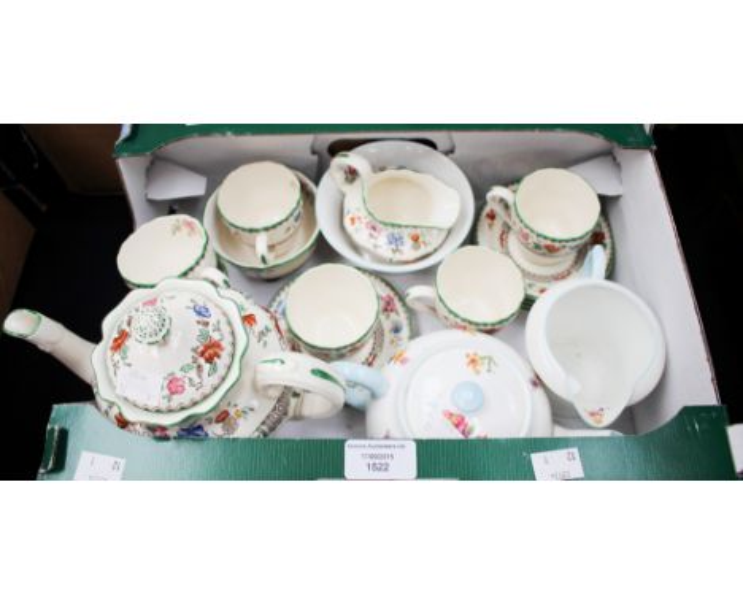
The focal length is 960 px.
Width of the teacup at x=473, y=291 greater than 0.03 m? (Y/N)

Y

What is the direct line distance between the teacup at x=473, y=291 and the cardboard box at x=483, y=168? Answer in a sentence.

Measured point to point, the teacup at x=473, y=291 and the cardboard box at x=483, y=168 are 0.112 m apart.

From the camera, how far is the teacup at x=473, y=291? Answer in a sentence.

The teacup at x=473, y=291 appears at a camera distance of 0.795 m.

